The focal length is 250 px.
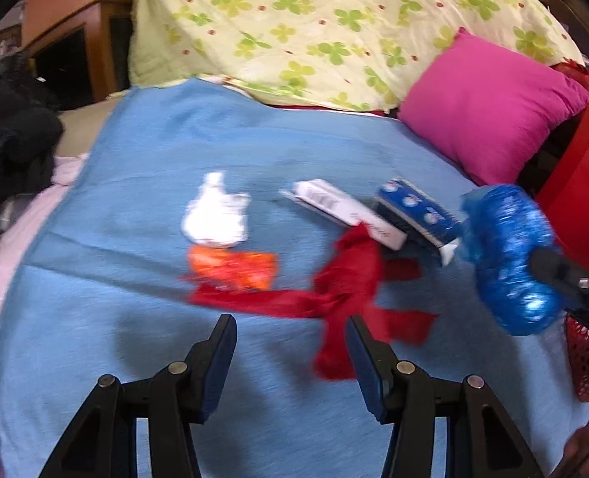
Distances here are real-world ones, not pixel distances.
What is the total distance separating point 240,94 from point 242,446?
0.59 m

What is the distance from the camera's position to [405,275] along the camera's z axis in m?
0.21

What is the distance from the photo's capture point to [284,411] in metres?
0.13

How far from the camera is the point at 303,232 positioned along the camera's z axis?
0.24 meters

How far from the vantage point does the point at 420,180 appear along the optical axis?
32.7cm

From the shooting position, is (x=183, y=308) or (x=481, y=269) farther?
(x=183, y=308)

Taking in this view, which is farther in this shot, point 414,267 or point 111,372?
point 414,267

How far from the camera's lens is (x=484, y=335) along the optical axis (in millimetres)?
165

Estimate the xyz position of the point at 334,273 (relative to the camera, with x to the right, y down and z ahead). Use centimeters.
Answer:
(2.9, 2.4, 17.5)

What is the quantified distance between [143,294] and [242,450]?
0.14 meters

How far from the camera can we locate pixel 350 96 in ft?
2.07

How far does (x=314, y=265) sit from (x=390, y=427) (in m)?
0.14

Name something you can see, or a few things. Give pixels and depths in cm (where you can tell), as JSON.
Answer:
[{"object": "orange wrapper", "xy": [237, 267], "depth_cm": 18.1}, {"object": "blue blanket", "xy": [168, 139], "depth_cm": 37.3}, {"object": "red paper bag", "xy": [583, 205]}, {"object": "white tissue wad", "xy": [216, 217], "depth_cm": 18.6}, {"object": "clover-print quilt", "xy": [310, 29]}, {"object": "red crumpled strip", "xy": [342, 290], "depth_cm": 16.3}]

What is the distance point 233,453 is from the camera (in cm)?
10.5

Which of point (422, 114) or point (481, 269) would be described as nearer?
point (481, 269)

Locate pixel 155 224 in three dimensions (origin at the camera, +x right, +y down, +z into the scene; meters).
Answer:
(-0.145, -0.017, 0.233)

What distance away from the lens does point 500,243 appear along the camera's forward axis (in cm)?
9.7

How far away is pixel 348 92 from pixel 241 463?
2.603 ft
